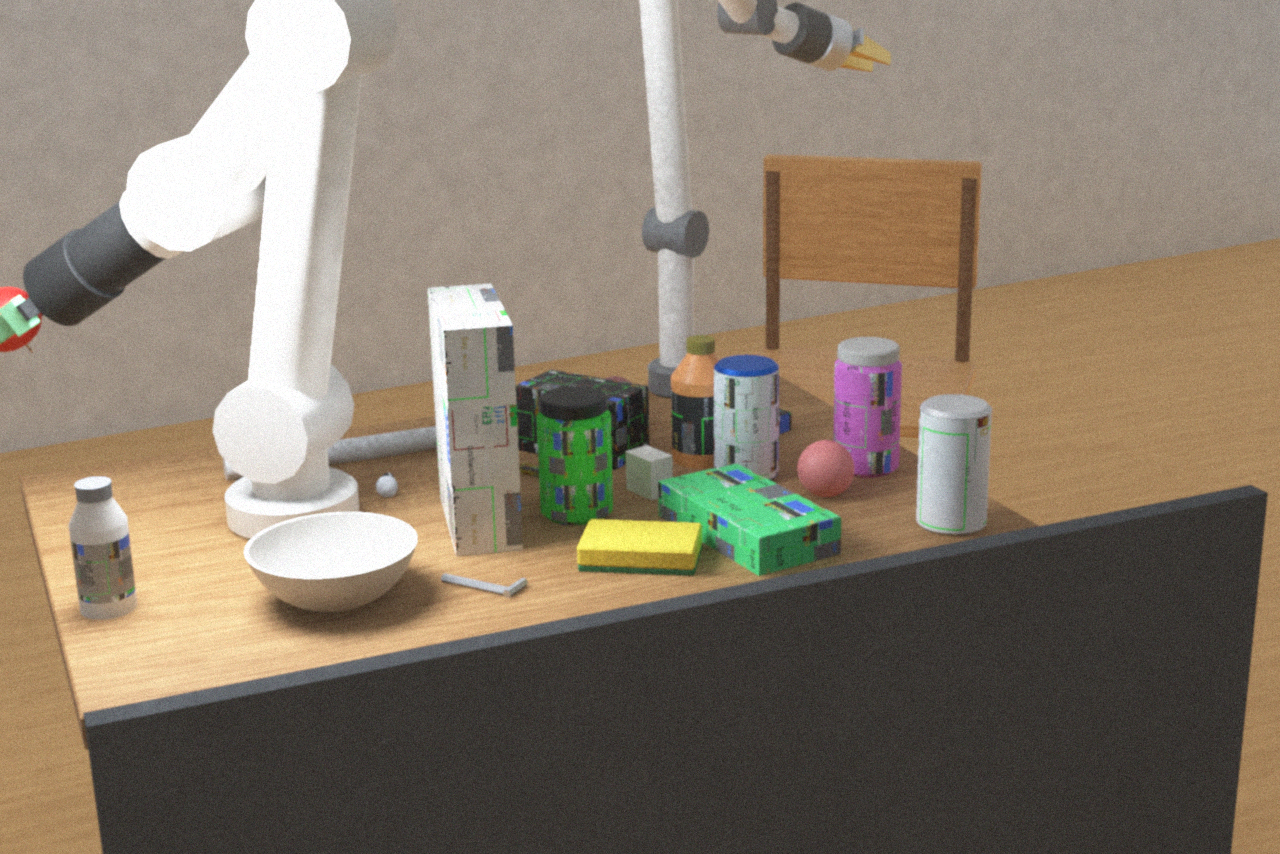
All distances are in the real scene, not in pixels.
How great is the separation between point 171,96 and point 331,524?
305.7cm

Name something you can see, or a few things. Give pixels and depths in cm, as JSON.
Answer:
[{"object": "can", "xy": [747, 414], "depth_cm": 176.0}]

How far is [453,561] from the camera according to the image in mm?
1619

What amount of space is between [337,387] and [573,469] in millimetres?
245

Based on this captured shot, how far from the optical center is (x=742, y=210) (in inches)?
207.31

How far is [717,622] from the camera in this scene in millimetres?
1221

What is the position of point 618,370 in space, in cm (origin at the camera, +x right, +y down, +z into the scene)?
(-6.1, -16.1, 499.4)

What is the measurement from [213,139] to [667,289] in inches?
24.73

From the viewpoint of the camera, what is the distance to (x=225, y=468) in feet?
6.00

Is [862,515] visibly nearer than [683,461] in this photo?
Yes

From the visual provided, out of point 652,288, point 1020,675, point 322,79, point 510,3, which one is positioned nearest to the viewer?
point 1020,675

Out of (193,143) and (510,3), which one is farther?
(510,3)

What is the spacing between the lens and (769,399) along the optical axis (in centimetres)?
176.4

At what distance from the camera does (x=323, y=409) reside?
166.7 centimetres

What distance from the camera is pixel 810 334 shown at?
208.89 inches

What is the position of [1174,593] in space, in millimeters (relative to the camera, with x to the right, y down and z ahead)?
(421, 131, 1383)

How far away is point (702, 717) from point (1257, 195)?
5.57 metres

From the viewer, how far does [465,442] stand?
1595 millimetres
